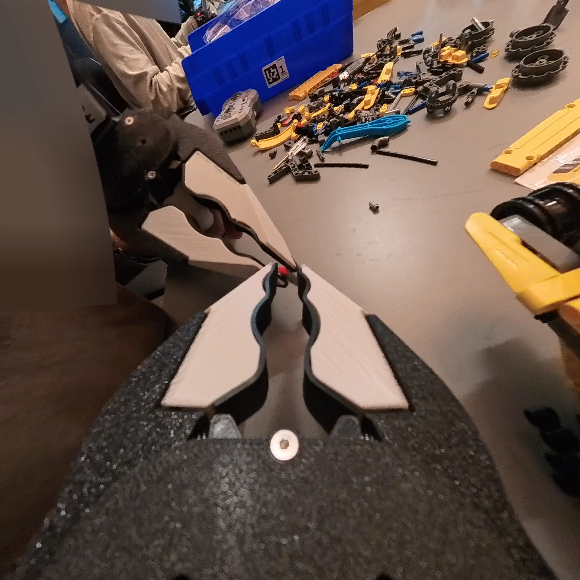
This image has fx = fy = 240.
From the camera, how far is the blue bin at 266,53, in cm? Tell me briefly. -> Roughly 39.1 centimeters from the viewpoint.
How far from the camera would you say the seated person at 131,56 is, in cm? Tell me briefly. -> 70.6 centimeters.
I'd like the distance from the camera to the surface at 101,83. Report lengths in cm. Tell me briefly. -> I'd say 88.6 centimeters.
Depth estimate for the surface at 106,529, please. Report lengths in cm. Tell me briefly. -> Approximately 4.1 centimeters.
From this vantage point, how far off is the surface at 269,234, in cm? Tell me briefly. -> Approximately 15.5 centimeters.
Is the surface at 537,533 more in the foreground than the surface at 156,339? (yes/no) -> Yes
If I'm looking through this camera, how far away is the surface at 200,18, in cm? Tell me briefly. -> Somewhere near 72.6 centimeters.
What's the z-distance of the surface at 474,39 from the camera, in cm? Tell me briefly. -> Roughly 29.3 centimeters from the viewpoint.
